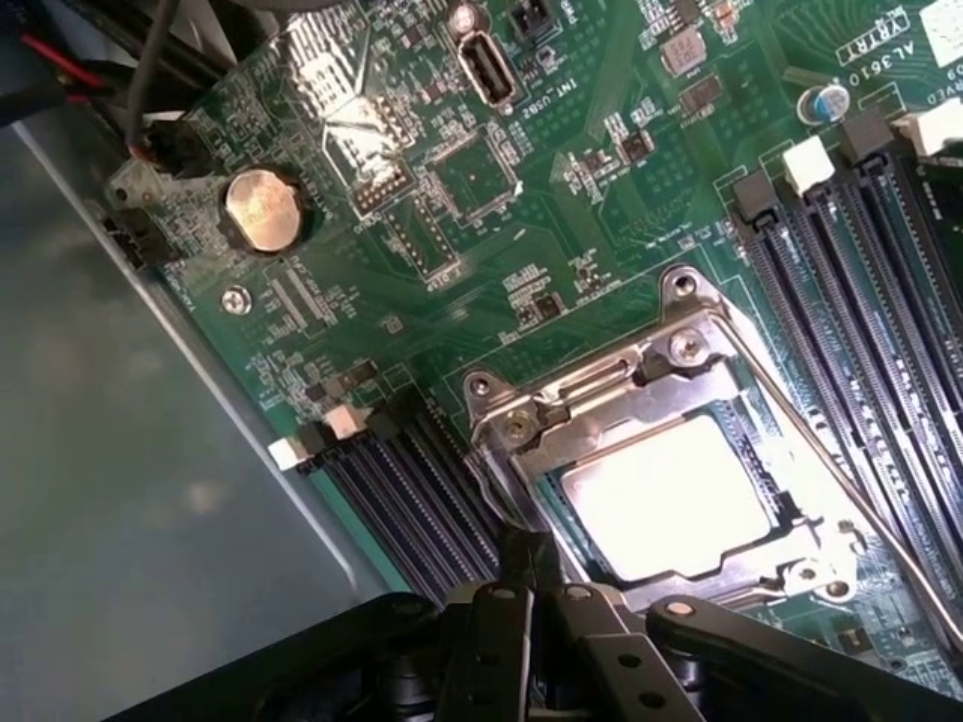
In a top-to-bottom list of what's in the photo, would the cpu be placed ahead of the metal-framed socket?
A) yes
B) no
B

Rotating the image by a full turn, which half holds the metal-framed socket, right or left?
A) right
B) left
A

